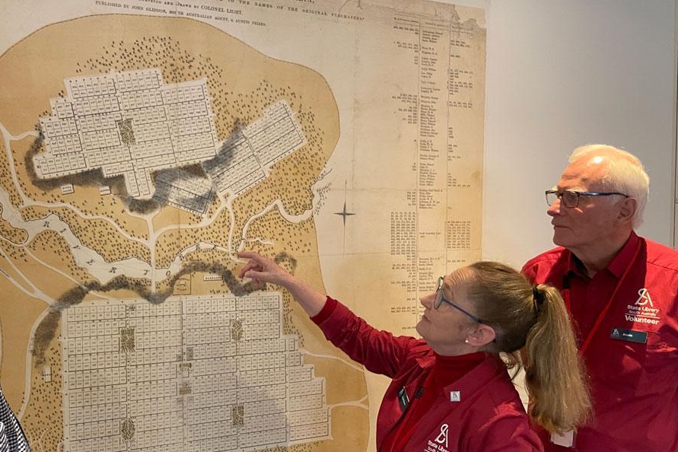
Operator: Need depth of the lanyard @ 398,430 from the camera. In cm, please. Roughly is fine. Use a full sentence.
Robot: In camera coordinates, the lanyard @ 398,430 has a depth of 178 centimetres.
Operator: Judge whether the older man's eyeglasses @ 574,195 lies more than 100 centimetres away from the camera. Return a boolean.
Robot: true
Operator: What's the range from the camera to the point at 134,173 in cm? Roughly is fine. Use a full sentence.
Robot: From the lens, the point at 134,173 is about 186 centimetres away.
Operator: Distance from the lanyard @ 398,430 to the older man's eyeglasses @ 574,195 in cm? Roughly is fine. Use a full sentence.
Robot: The estimated distance from the lanyard @ 398,430 to the older man's eyeglasses @ 574,195 is 67 centimetres.
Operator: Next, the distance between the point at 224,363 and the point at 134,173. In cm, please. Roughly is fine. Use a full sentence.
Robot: The 3D distance between the point at 224,363 and the point at 134,173 comes to 48 centimetres.
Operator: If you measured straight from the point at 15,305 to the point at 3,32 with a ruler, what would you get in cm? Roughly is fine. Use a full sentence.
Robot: distance from the point at 15,305 to the point at 3,32 is roughly 56 centimetres
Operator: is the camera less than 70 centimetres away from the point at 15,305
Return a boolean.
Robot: false
